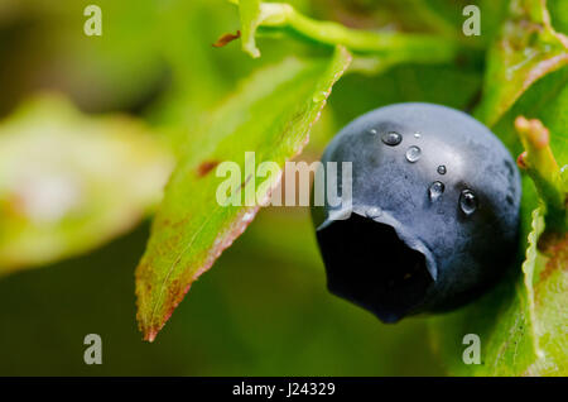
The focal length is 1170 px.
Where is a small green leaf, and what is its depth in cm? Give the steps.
Position in the image: (197, 181)
Endpoints: (139, 322), (341, 47)
Size in the image = √((341 − 139)² + (322 − 47)²) = 341 px
True size ≈ 1.3 cm
Distance = focal length × true size / size in the image = 1170 × 1.3 / 341 = 4.5 cm
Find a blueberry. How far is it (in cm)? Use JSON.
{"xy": [418, 210], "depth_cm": 3.9}
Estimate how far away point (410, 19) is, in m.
0.05
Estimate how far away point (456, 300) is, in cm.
4.1
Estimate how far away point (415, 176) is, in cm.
3.9
